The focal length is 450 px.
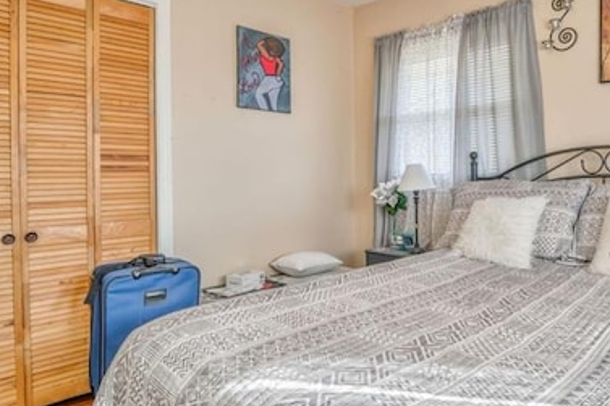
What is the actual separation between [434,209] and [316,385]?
7.65 ft

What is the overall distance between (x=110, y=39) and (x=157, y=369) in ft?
6.59

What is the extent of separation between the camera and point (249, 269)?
3113 mm

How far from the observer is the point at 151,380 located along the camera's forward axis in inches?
45.2

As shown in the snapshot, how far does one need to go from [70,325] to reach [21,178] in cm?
77

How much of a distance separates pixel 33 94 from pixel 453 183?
93.9 inches

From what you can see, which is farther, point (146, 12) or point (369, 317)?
point (146, 12)

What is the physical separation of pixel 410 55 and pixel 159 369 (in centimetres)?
275

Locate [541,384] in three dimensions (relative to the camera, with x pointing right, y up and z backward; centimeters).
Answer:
(47, -36, -84)

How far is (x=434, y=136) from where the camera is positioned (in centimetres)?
307

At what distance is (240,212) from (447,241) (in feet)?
4.52

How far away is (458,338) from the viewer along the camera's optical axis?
112 cm

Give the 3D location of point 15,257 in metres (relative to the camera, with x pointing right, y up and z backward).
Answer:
(-1.34, -0.26, -2.31)

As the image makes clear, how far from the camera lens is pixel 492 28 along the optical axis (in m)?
2.70

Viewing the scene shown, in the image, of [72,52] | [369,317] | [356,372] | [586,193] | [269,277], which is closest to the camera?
[356,372]

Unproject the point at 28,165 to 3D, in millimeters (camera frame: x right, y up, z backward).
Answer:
(-1293, 177, -2337)

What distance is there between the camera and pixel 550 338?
1087mm

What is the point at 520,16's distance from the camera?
2.56 m

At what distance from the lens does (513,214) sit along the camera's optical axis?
81.4 inches

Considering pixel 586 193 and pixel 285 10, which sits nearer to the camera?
pixel 586 193

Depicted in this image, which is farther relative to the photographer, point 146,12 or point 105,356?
point 146,12

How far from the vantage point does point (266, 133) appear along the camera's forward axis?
10.4 feet

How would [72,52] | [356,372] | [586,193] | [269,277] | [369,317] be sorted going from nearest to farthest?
1. [356,372]
2. [369,317]
3. [586,193]
4. [72,52]
5. [269,277]
